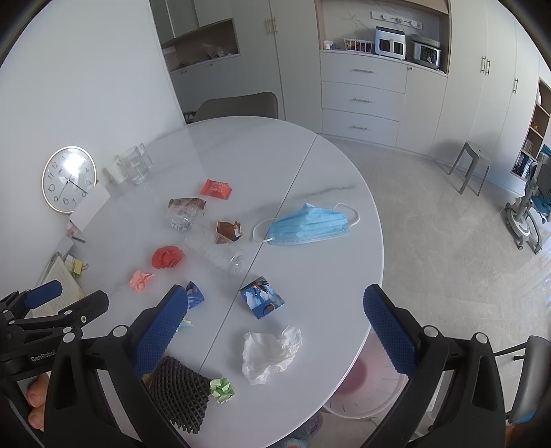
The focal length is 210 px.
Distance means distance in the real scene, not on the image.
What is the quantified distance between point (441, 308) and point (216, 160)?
4.558 feet

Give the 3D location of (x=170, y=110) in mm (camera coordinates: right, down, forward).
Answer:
(-578, -652, 951)

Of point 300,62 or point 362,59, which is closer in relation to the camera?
point 362,59

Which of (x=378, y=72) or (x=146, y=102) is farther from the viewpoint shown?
(x=378, y=72)

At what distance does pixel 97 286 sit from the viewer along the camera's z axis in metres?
0.41

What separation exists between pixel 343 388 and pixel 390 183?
5.143 feet

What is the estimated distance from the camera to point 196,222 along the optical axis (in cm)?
49.7

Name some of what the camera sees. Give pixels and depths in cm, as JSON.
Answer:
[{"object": "white tissue", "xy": [268, 355], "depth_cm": 29.2}, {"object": "pale bin", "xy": [371, 385], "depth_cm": 51.2}]

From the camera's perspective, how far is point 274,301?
318 mm

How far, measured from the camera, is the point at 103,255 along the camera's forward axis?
0.47m

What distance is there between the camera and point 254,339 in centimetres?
31.2

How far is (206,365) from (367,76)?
2146 mm

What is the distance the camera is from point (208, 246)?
44.8 cm

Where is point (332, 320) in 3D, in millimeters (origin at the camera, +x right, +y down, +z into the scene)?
(96, 155, 321)

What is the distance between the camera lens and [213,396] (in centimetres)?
25.7

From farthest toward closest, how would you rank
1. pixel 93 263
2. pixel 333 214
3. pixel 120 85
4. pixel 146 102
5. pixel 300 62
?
pixel 300 62
pixel 146 102
pixel 120 85
pixel 93 263
pixel 333 214

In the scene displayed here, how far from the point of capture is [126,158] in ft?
1.91

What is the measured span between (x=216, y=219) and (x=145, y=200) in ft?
0.99
